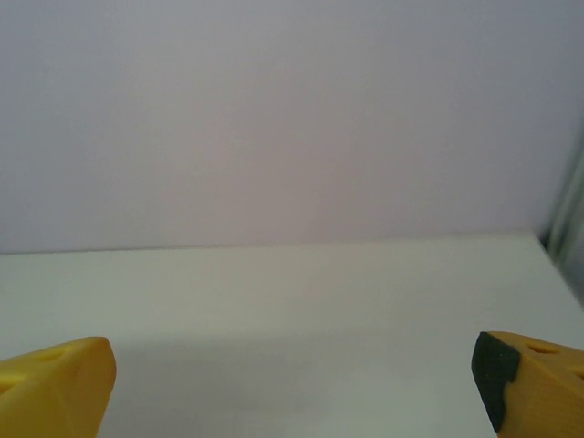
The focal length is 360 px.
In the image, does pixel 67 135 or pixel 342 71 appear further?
pixel 67 135

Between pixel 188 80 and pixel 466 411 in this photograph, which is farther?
pixel 188 80

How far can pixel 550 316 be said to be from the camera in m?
0.474

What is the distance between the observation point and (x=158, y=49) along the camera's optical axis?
462 millimetres

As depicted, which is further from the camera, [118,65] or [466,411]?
[118,65]

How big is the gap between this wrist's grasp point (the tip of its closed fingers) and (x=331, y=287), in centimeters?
47.5

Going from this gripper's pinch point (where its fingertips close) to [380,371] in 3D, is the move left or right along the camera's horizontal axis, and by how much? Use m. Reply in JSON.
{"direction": "right", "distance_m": 0.107}

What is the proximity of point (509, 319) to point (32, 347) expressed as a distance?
695 mm

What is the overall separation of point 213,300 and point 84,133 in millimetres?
328

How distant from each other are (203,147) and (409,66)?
31.3cm

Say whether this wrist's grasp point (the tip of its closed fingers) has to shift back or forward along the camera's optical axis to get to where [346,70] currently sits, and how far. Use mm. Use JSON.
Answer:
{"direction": "forward", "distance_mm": 369}

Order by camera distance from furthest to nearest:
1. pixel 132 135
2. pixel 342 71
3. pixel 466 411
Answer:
pixel 132 135 > pixel 342 71 > pixel 466 411

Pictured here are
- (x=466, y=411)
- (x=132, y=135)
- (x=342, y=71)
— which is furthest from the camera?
(x=132, y=135)

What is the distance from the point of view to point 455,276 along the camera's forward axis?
0.548m

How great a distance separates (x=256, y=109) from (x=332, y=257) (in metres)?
0.273

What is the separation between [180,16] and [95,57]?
0.446ft

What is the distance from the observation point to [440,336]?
1.544 ft

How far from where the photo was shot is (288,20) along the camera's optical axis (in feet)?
1.417

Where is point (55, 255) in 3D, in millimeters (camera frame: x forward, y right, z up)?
(708, -479, -76)

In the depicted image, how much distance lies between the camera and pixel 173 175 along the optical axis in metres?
0.584

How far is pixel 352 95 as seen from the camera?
481 mm

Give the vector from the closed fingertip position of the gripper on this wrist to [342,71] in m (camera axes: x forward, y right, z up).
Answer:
(0.370, 0.063, 0.227)

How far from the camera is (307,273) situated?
591mm

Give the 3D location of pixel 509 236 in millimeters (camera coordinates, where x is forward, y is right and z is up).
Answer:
(598, 365, -31)

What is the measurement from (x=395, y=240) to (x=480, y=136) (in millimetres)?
216

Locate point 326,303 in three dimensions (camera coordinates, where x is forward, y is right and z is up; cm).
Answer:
(53.7, 4.9, -12.8)

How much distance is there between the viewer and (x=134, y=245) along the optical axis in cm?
68.6
